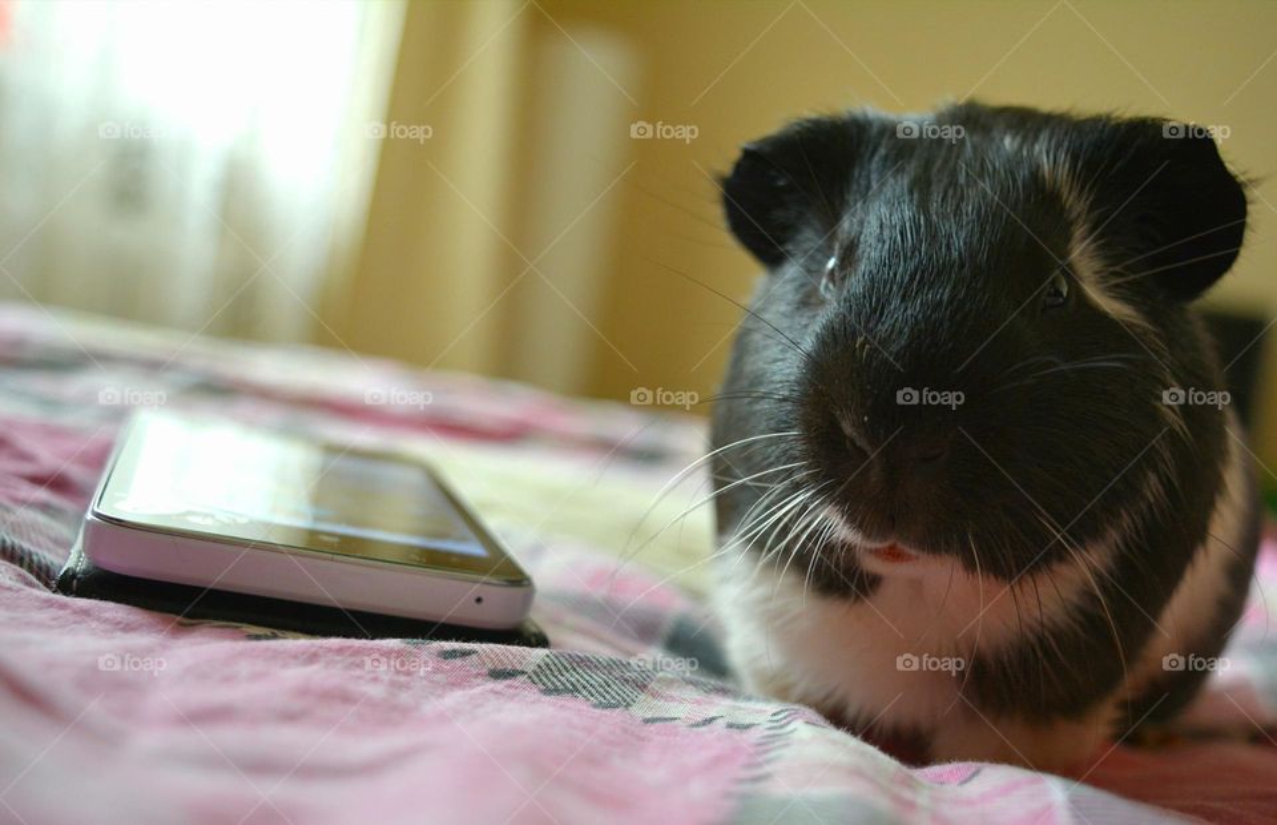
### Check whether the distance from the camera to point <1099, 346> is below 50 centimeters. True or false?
true

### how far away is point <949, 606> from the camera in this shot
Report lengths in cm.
The estimated depth of point <949, 606> from the camera is 26.0 centimeters.

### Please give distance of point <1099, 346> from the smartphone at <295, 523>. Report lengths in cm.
The segment joining point <1099, 346> and the smartphone at <295, 523> has a length of 12.6 centimeters.

